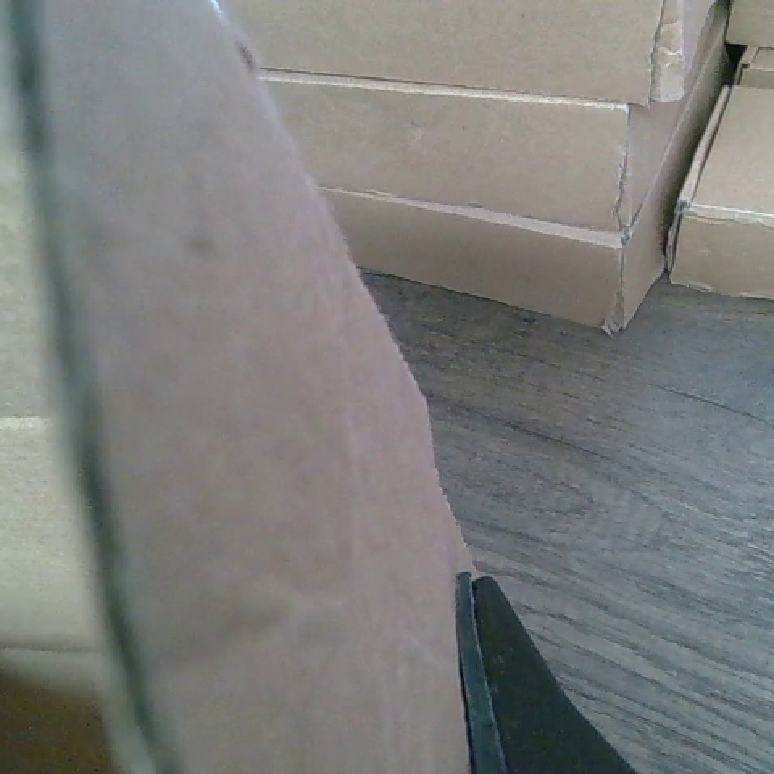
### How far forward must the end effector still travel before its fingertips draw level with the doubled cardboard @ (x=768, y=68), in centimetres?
About 30.2 centimetres

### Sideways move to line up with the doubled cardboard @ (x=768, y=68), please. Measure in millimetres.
171 millimetres right

